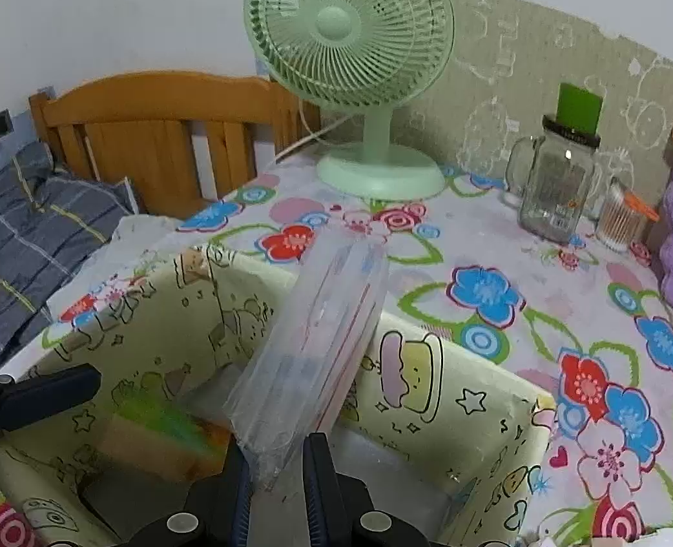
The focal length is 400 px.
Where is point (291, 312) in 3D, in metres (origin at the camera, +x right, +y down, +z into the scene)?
(-0.016, 0.014, 0.141)

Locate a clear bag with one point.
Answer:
(317, 343)

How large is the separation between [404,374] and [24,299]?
818mm

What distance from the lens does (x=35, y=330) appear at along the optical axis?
631 millimetres

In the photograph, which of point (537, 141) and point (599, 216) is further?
point (599, 216)

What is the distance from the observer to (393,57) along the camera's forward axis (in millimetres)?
347

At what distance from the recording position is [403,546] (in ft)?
0.21

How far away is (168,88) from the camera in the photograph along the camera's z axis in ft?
2.30

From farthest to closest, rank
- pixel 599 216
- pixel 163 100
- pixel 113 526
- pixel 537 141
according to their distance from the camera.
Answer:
1. pixel 163 100
2. pixel 599 216
3. pixel 537 141
4. pixel 113 526

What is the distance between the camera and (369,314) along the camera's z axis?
153 millimetres

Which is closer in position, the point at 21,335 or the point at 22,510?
the point at 22,510

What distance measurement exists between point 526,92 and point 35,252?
3.190ft

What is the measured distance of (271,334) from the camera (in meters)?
0.14

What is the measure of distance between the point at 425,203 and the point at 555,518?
0.38 metres

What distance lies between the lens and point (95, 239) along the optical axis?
2.451 feet

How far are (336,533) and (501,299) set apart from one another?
31.6 centimetres

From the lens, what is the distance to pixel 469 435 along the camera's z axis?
0.17 m

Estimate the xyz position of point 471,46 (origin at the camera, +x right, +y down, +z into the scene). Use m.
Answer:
(0.201, -0.331, 0.482)
